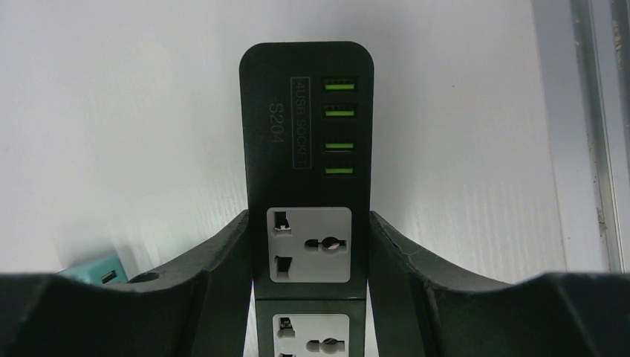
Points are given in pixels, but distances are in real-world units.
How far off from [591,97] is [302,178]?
170 millimetres

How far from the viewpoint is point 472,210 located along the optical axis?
7.04 inches

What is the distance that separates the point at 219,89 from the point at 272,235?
104mm

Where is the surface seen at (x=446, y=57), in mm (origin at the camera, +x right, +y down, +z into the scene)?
(71, -65, 169)

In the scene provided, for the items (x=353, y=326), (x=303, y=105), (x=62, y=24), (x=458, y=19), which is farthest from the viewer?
(x=62, y=24)

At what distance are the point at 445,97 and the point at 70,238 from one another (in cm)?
25.7

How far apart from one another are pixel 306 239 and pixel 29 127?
212 millimetres

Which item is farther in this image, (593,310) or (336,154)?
(336,154)

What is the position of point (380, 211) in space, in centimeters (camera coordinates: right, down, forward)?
(3.9, 1.8, 18.6)

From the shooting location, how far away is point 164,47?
190mm

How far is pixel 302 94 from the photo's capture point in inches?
4.57

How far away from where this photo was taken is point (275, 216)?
5.00 inches

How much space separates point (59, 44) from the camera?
200mm

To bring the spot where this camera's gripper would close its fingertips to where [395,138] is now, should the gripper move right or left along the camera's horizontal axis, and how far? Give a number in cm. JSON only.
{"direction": "right", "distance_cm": 4.7}

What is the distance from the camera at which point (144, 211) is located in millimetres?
208

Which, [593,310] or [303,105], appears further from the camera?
[303,105]

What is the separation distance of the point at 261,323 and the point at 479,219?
0.129 metres

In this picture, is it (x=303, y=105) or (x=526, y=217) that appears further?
(x=526, y=217)

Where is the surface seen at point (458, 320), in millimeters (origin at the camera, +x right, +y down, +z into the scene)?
(24, 23, 53)

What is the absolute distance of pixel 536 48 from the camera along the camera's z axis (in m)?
0.165

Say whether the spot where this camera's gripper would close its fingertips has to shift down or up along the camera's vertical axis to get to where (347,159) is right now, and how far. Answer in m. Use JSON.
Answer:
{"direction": "up", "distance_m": 0.024}

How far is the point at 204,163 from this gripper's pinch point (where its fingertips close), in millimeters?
85

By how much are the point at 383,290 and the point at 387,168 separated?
0.293 ft

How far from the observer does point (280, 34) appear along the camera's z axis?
180 mm

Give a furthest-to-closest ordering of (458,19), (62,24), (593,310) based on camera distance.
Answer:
(62,24)
(458,19)
(593,310)

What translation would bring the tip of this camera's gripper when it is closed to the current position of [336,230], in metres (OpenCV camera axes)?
(0.011, 0.003, -0.023)

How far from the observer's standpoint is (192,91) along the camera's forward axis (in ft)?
0.628
